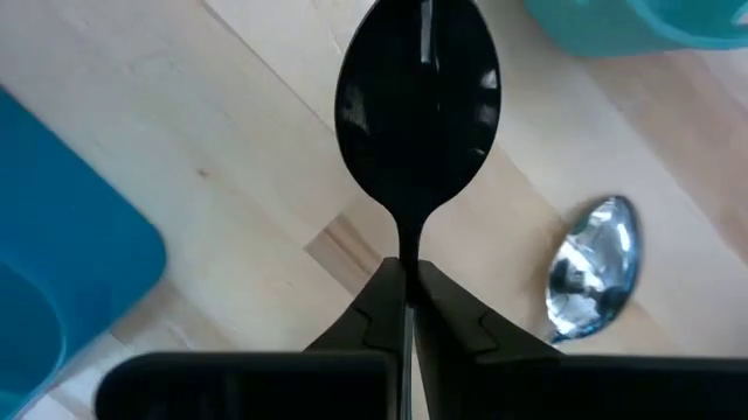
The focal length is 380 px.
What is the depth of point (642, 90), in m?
0.15
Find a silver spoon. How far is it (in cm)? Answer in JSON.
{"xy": [595, 267], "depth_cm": 15.6}
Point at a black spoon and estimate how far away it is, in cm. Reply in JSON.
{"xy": [420, 98], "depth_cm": 9.1}
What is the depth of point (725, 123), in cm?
15.1
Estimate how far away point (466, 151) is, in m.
0.10
